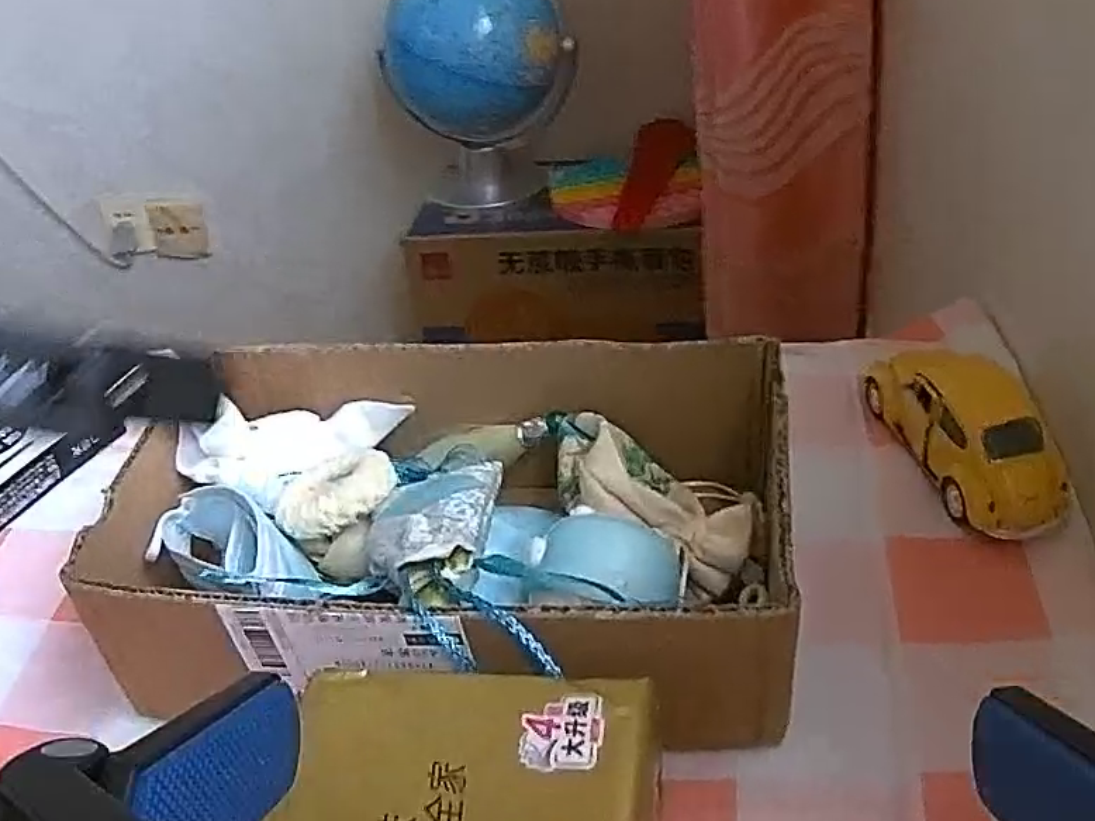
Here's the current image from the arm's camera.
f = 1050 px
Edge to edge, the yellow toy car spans 5 cm.
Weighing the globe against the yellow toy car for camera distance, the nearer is the yellow toy car.
